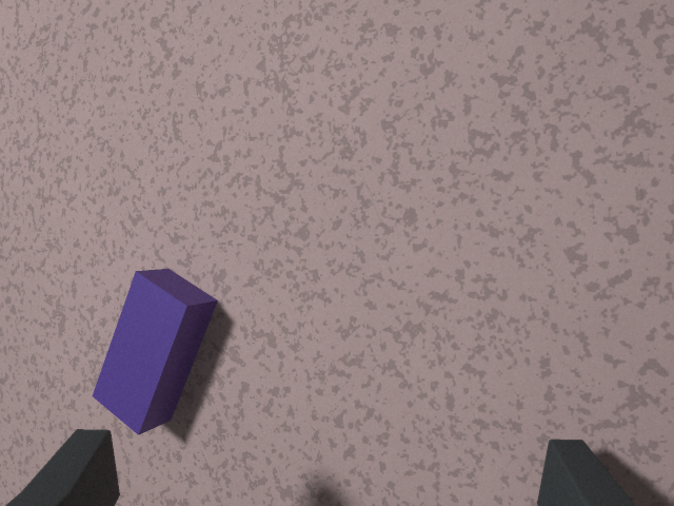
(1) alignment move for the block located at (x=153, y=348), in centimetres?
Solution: Needs 5.6 centimeters left and 0.4 centimeters up to point at the block located at (x=153, y=348).
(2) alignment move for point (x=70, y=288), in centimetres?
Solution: Needs 10.1 centimeters left and 0.7 centimeters up to point at point (x=70, y=288).
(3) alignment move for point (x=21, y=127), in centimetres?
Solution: Needs 12.6 centimeters left and 6.5 centimeters up to point at point (x=21, y=127).
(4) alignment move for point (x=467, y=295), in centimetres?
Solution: Needs 3.6 centimeters right and 3.1 centimeters up to point at point (x=467, y=295).
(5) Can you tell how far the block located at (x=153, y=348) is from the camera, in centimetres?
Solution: Roughly 16.8 centimeters.
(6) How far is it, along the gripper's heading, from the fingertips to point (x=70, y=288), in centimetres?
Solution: 8.9 centimeters in the pointing direction.
